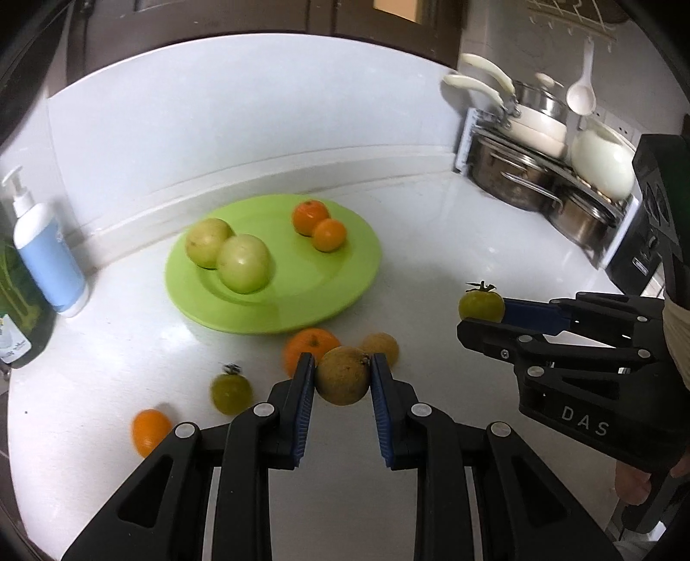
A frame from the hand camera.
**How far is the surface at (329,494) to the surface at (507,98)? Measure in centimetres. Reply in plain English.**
The real-world distance between the surface at (329,494) and the surface at (507,98) is approximately 68.8 centimeters.

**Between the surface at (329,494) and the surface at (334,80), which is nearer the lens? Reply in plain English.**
In this photo, of the surface at (334,80) and the surface at (329,494), the one closer to the camera is the surface at (329,494).

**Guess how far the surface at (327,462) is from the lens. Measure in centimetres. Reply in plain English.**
The surface at (327,462) has a depth from the camera of 14.1 centimeters.

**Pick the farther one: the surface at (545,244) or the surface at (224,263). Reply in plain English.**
Given the surface at (545,244) and the surface at (224,263), the farther one from the lens is the surface at (545,244).

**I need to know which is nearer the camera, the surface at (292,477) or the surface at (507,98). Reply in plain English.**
Weighing the surface at (292,477) against the surface at (507,98) for camera distance, the nearer is the surface at (292,477).

